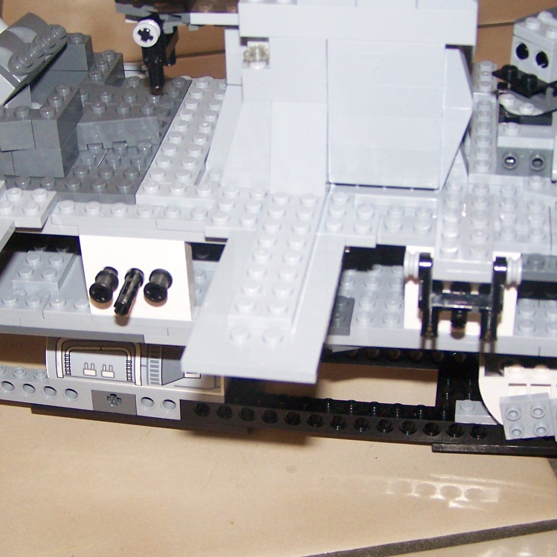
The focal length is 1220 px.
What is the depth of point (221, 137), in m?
0.368
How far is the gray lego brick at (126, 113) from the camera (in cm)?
39.2
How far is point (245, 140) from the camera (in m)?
0.352
